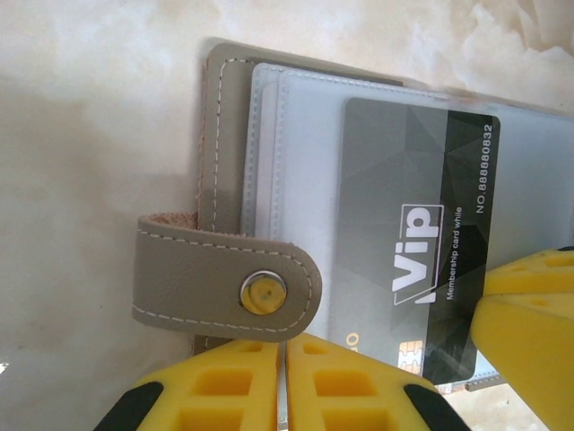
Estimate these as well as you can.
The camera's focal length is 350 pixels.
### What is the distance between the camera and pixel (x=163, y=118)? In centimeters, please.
The camera sees pixel (x=163, y=118) at a depth of 8.6cm.

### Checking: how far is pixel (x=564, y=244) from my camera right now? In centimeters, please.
Pixel (x=564, y=244) appears at a camera distance of 13.4cm.

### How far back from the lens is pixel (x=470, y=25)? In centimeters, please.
The estimated depth of pixel (x=470, y=25) from the camera is 12.0cm.

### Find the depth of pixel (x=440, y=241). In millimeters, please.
Along the camera's viewing axis, pixel (x=440, y=241) is 107mm out.

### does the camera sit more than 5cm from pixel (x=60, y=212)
Yes

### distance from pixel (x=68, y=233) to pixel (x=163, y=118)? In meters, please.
Measured point to point, pixel (x=68, y=233) and pixel (x=163, y=118) are 0.035m apart.

